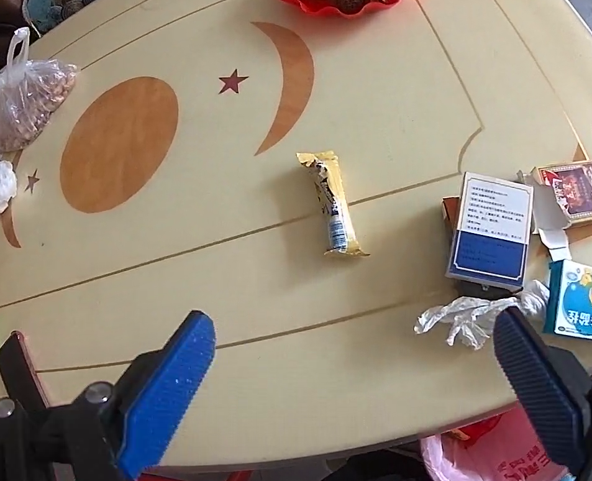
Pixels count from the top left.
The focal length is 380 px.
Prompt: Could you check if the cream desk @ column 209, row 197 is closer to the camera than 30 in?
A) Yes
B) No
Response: A)

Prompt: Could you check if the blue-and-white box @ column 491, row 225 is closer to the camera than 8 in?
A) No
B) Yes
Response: A)

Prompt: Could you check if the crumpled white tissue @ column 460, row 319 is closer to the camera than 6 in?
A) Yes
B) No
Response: B)

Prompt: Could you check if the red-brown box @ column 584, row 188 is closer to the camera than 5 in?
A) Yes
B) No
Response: B)

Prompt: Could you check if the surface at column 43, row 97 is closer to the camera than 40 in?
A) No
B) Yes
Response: B)

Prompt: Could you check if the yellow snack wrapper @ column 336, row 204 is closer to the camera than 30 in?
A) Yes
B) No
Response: A)

